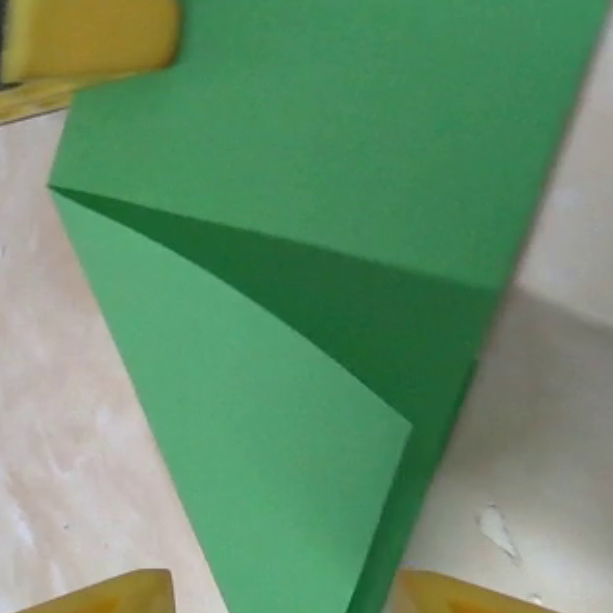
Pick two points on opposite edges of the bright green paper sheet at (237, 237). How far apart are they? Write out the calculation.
Actual size ≈ 10.0 cm
Opposite edges: (54, 171), (485, 328)
Size in pixels = √((485 − 54)² + (328 − 171)²) = 459 px
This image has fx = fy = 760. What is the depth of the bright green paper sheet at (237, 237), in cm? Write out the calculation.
Depth = focal length × actual size / size in pixels = 760 × 10.0 / 459 = 16.6 cm
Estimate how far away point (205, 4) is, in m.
0.166
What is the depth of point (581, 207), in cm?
15.0
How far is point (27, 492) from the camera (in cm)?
22.8
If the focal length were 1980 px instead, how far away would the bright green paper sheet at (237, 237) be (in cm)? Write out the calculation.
Depth = focal length × actual size / size in pixels = 1980 × 10.0 / 459 = 43.1 cm
